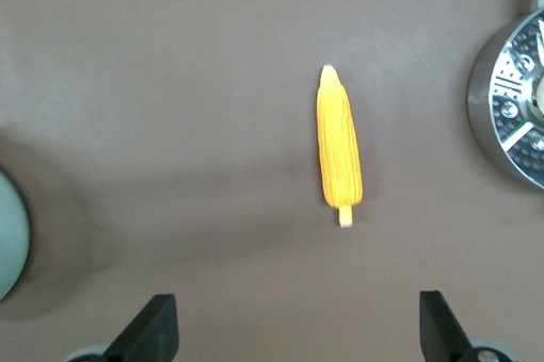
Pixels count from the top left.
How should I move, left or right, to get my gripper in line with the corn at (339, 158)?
right

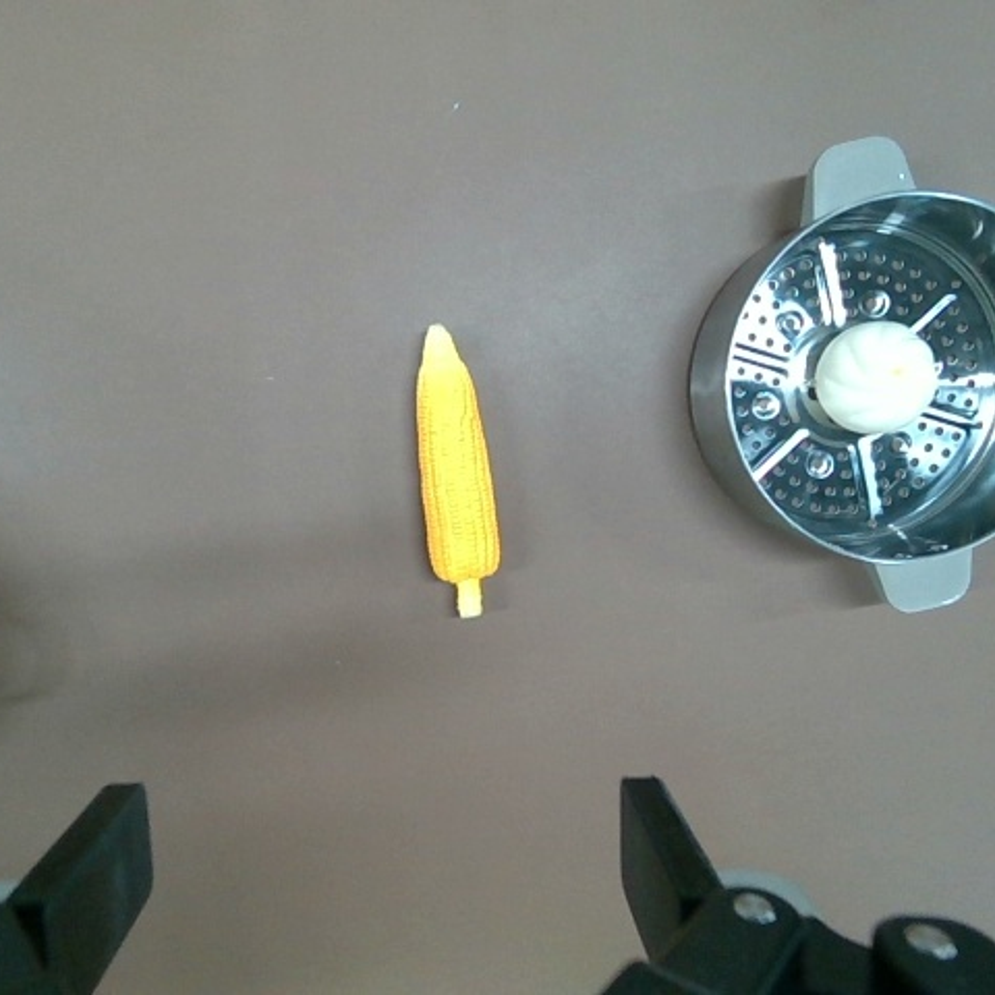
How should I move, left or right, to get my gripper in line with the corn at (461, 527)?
right

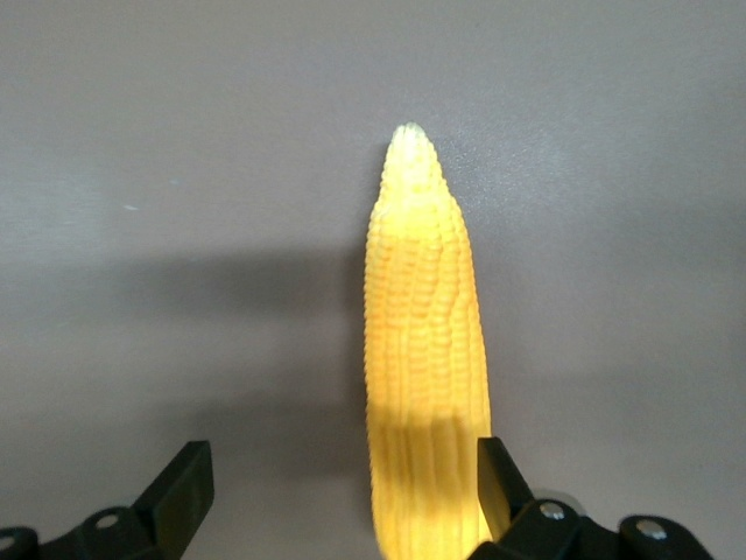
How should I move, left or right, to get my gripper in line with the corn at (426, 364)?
right

